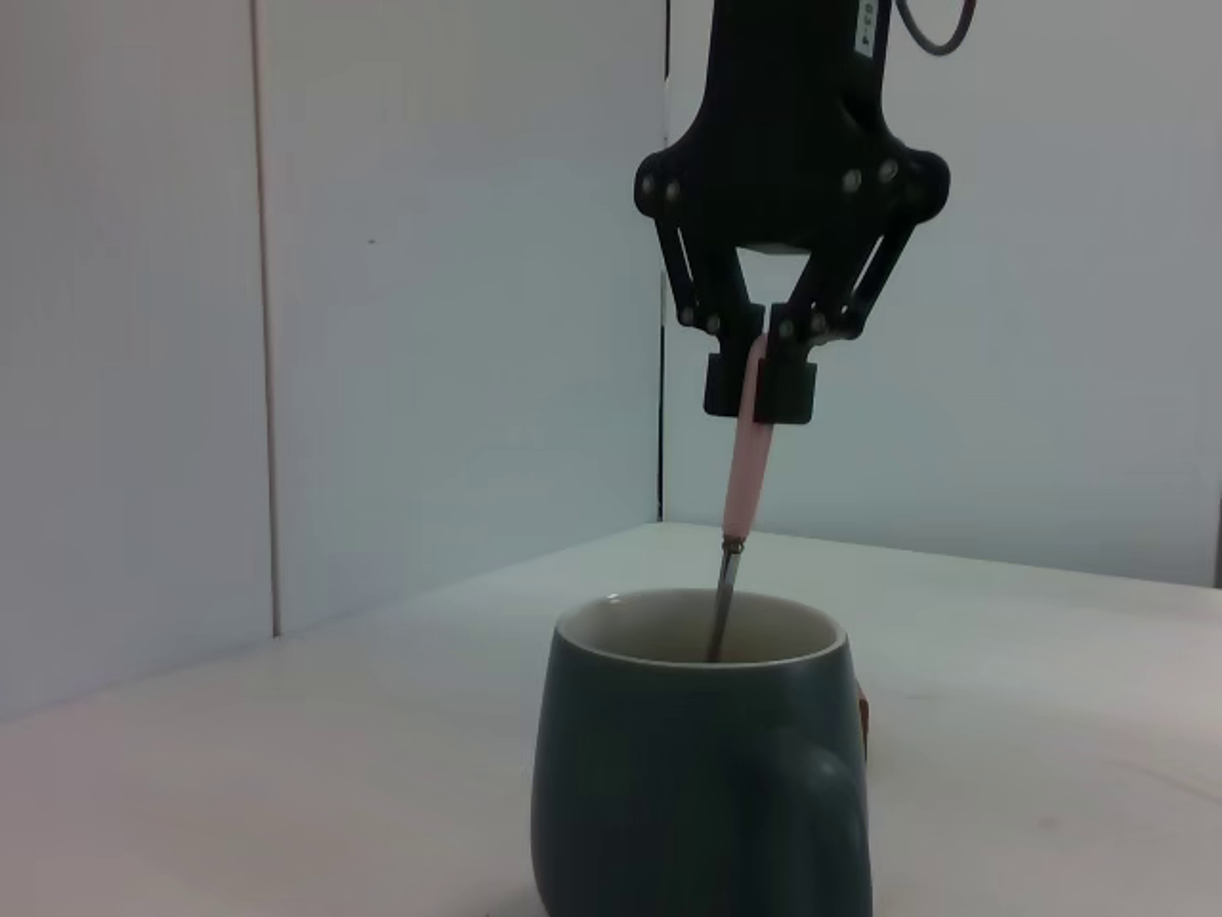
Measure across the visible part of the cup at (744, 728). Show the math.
True size ≈ 8.1 cm
Edges: (539, 728), (860, 728)
Size in the image = 860 − 539 = 321 px
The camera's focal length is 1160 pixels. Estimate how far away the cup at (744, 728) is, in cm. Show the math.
Distance from the camera = focal length × true size ÷ size in the image = 1160 × 8.1 ÷ 321 = 29.3 cm
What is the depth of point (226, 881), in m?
0.364
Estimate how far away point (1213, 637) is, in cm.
63.9
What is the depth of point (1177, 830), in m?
0.403
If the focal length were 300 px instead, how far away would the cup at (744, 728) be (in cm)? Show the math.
Distance from the camera = focal length × true size ÷ size in the image = 300 × 8.1 ÷ 321 = 7.6 cm
